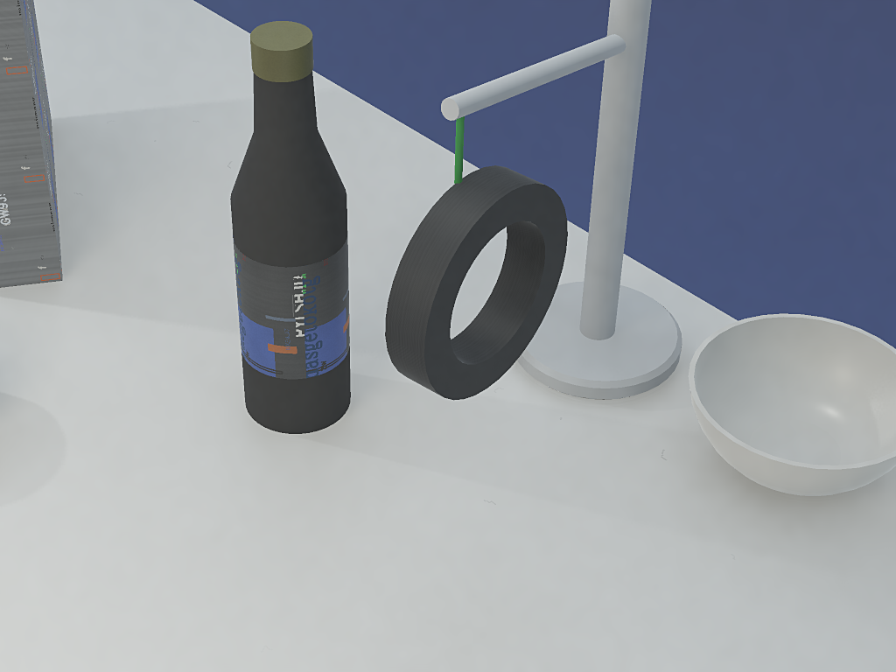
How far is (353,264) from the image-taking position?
103.0cm

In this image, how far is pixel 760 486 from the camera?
881 millimetres

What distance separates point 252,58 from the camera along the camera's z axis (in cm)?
78.5

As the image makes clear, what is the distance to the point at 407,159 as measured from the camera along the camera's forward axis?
1.13 m

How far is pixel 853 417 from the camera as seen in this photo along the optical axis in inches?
35.85

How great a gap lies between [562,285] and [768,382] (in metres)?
0.14

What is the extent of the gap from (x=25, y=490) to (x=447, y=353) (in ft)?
0.83

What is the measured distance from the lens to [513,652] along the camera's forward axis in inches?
30.97

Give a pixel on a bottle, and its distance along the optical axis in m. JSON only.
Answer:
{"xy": [290, 247], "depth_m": 0.825}

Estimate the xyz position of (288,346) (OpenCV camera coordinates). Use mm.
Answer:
(-85, 5, 865)

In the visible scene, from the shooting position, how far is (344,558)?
0.83m

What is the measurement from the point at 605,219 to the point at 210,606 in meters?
0.30

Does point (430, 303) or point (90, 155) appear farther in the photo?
point (90, 155)

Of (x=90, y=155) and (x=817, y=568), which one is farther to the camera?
(x=90, y=155)

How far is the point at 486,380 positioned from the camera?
82.0 centimetres

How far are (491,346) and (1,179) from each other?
329 mm

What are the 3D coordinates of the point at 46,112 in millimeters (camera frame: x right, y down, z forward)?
(-268, -149, 1087)

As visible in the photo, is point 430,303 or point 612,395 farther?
point 612,395
